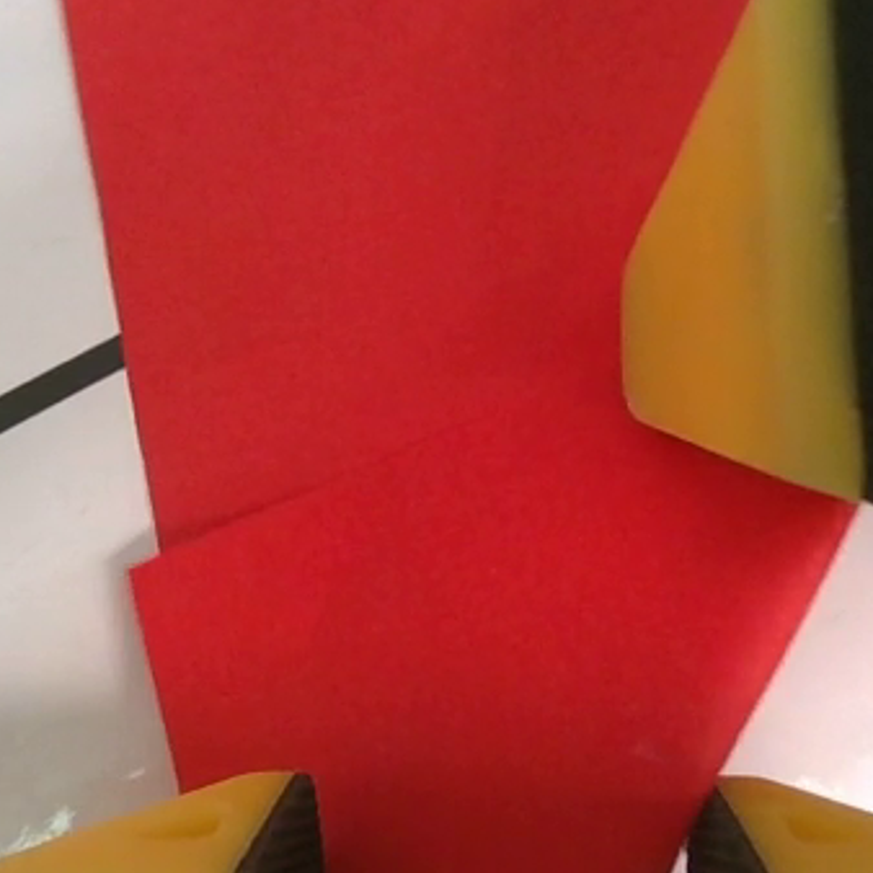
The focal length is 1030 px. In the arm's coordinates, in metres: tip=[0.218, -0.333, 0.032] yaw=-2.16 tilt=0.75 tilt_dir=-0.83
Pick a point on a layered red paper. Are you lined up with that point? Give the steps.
Layered red paper: pixel (396, 63)
Where the gripper would land if lowered straight down: (470, 808)
Offset right in the image ≈ -0.011 m
Offset up in the image ≈ 0.090 m
Image right, in the arm's axes = (cos(yaw), sin(yaw)) = (cos(-2.16), sin(-2.16)) = (-0.556, -0.831)
Image up, in the arm's axes = (-sin(yaw), cos(yaw)) = (0.831, -0.556)
Move = offset right · image right + offset up · image up = -0.011 · (-0.556, -0.831) + 0.090 · (0.831, -0.556) = (0.081, -0.041) m
Goal = tip + move = (0.218, -0.333) + (0.081, -0.041) = (0.299, -0.374) m
Length of the move = √(0.081² + (-0.041)²) = 0.091 m
Lined up (within 0.02 m)? 0.091 ≥ 0.02, so no
